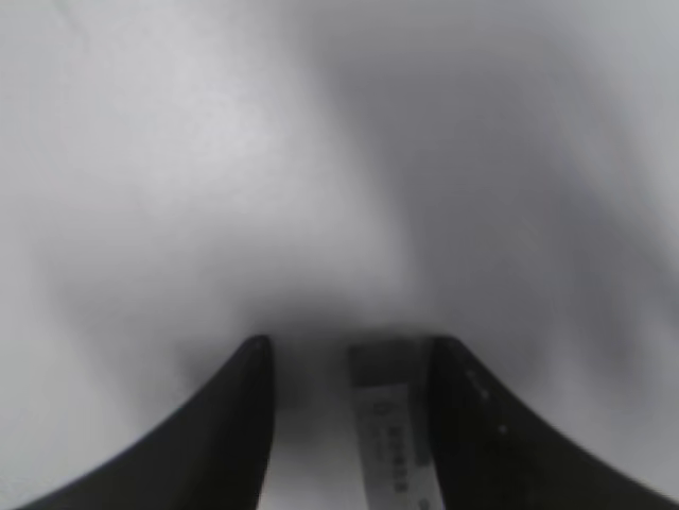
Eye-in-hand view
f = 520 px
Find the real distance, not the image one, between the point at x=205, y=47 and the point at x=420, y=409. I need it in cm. roughly 8.8 cm
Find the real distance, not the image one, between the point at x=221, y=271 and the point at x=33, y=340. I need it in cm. roughly 4.6 cm
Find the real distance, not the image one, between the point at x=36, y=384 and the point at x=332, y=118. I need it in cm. roughly 9.1 cm
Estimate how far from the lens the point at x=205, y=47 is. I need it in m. roughly 0.098 m
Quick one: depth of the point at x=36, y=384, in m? roughly 0.122 m
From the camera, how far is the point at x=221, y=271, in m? roughly 0.113 m
